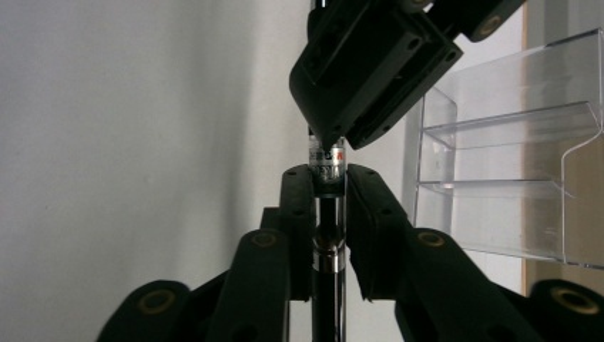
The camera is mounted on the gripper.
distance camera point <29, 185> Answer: Roughly 9.3 cm.
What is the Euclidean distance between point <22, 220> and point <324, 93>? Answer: Roughly 9.6 cm.
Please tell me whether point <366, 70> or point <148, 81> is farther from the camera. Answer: Point <148, 81>.
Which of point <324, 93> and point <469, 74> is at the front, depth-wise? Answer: Point <324, 93>.
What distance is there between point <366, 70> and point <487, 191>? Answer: Roughly 16.6 cm.
